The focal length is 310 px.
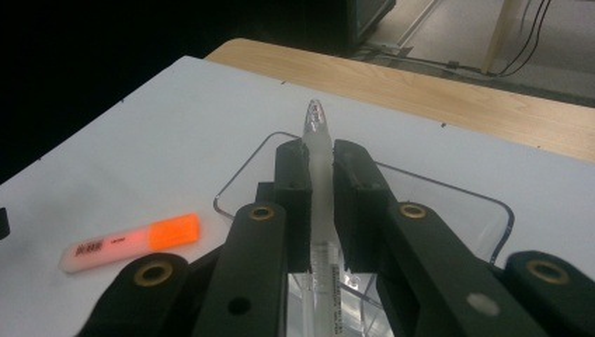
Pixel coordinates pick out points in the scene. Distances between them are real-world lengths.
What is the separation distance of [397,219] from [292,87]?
33.3 cm

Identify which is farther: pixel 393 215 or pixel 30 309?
pixel 30 309

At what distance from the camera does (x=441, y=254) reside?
6.0cm

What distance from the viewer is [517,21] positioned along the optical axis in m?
1.443

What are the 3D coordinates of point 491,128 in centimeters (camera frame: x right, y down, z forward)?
(20.4, -4.3, 31.5)

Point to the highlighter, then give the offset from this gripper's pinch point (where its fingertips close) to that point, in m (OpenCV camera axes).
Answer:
(132,243), offset (-0.146, 0.054, 0.141)

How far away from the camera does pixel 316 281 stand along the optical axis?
0.286 ft

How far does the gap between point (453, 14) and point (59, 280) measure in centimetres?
216.5

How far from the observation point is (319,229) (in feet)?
0.308

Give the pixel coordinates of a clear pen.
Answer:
(317,122)

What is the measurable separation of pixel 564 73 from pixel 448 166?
59.90 inches

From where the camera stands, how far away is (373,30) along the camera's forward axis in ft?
5.872

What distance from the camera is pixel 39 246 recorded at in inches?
11.34

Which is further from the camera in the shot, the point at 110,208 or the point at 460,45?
the point at 460,45

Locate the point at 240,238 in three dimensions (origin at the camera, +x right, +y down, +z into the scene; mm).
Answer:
(-12, 15, 67)

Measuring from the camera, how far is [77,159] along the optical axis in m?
0.365

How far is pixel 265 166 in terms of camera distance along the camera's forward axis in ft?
0.998

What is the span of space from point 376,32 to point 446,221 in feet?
5.898
